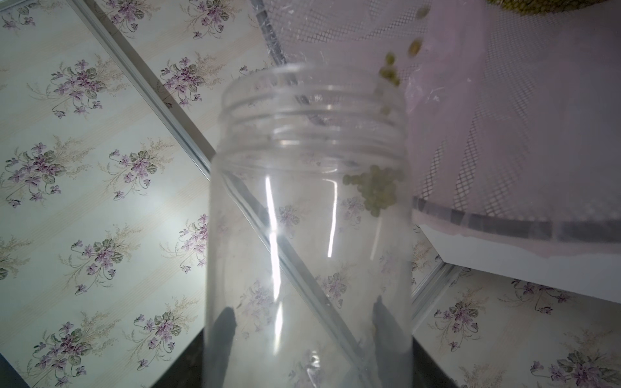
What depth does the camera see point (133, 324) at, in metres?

Roughly 0.516 m

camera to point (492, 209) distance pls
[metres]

Roughly 0.115 m

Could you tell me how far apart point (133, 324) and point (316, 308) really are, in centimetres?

Roughly 66.7 cm

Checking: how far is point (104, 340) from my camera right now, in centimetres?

Roughly 50.1 cm

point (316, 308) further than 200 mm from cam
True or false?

False

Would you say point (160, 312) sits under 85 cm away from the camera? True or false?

True

